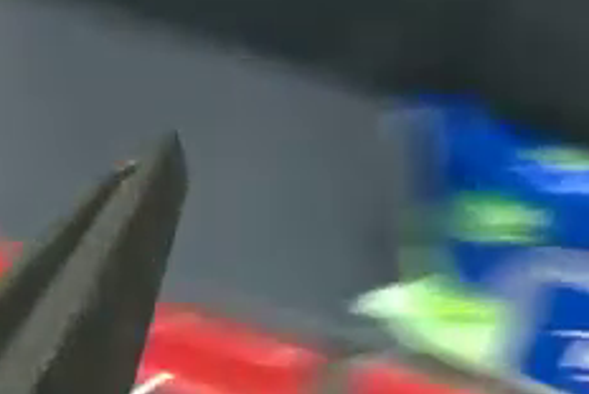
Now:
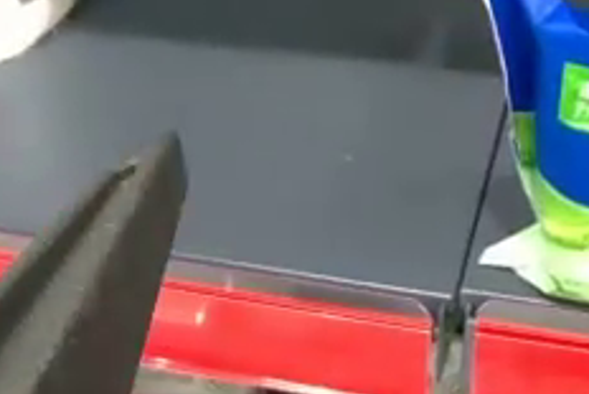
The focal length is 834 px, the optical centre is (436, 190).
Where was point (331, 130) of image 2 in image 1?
[240, 142]
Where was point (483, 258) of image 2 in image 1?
[369, 301]
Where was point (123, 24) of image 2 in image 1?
out of view
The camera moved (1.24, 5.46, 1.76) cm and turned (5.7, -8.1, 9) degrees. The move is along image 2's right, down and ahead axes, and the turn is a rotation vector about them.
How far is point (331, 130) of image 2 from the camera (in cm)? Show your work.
Match in image 1: (240, 142)
Lens distortion: small
With the camera's turn undone = (240, 142) rotated by (-5.7, 8.1, -9) degrees = (362, 246)
Parallax in y = 246 - 130 = 116 px
Pixels from centre = 246 - 190 = 56 px
Depth = (focal length * move down - pixels from centre * move ahead) / parallax = (834 * 5.46 - 56 * 1.76) / 116 = (4553.64 - 98.56) / 116 = 4455.08 / 116 = 38.4 cm
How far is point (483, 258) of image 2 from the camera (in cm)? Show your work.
Match in image 1: (369, 301)
Lens distortion: small
With the camera's turn undone = (369, 301) rotated by (-5.7, 8.1, -9) degrees = (512, 387)
Parallax in y = 387 - 258 = 129 px
Pixels from centre = 387 - 190 = 197 px
Depth = (focal length * move down - pixels from centre * move ahead) / parallax = (834 * 5.46 - 197 * 1.76) / 129 = (4553.64 - 346.72) / 129 = 4206.92 / 129 = 32.6 cm
